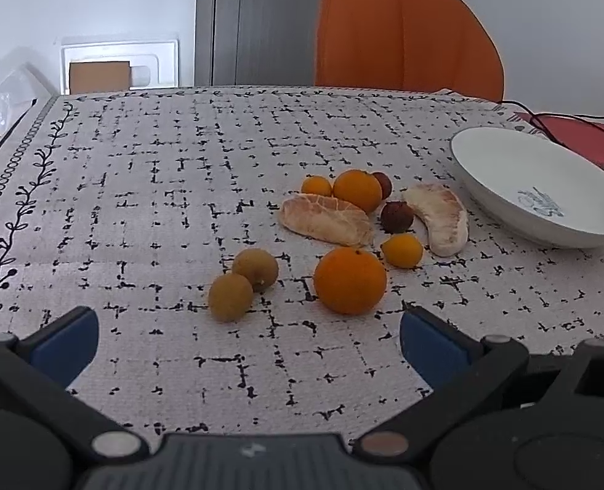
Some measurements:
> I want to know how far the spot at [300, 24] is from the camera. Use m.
about 1.688m
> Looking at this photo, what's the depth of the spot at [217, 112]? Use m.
about 0.507m
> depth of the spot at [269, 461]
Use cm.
about 5.9cm
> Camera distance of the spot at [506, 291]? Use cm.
about 30.9cm
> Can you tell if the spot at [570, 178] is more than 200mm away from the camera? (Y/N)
Y
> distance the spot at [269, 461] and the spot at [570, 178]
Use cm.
about 50.0cm
